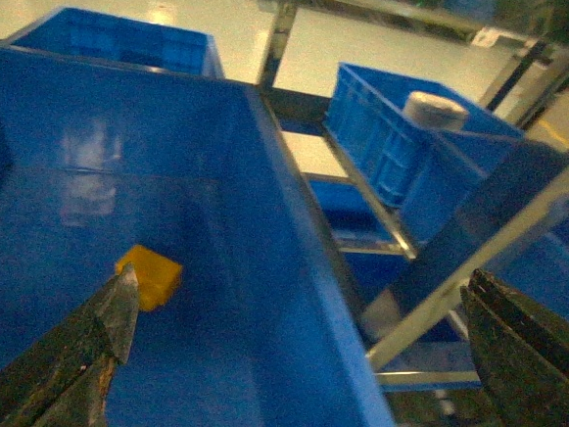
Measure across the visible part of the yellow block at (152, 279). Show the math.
True span ≈ 7.0 cm
Edge pixels: (126, 253), (170, 297)
Span in the image = √((170 - 126)² + (297 - 253)²) = 62 px
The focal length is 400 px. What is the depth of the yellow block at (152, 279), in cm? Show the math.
Distance = focal length × true span / span in the image = 400 × 7.0 / 62 = 45.2 cm
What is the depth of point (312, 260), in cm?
30.9
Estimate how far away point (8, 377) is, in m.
0.067
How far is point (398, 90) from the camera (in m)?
1.083
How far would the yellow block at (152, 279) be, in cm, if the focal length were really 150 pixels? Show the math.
Distance = focal length × true span / span in the image = 150 × 7.0 / 62 = 16.9 cm
